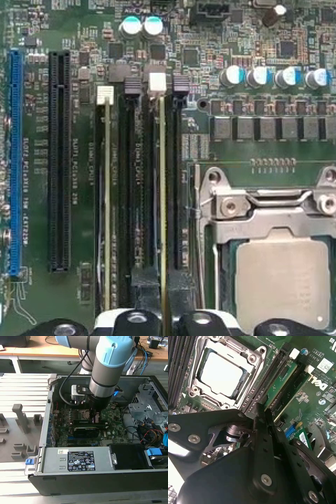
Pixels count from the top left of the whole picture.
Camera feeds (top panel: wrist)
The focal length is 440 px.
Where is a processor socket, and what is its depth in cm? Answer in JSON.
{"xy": [285, 275], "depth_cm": 18.9}
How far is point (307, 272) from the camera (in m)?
0.191
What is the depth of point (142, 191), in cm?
18.8
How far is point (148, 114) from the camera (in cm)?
18.7
